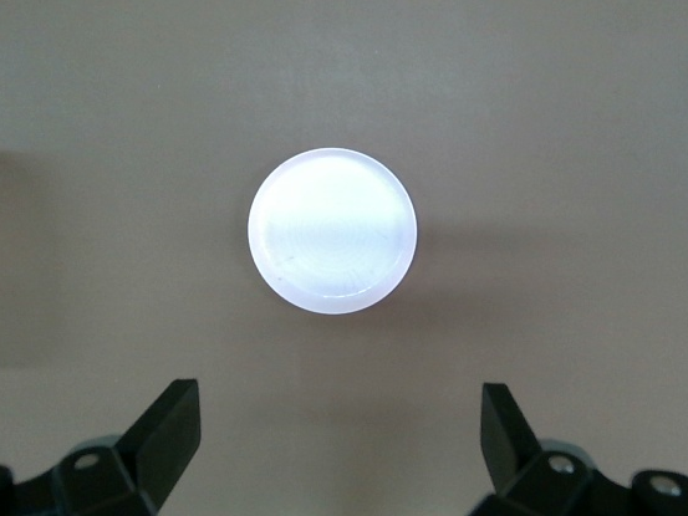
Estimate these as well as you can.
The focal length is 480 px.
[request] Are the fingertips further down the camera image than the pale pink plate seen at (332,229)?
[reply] yes
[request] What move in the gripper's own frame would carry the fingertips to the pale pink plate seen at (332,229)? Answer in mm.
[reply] 35 millimeters to the left; 5 millimeters up; 380 millimeters forward
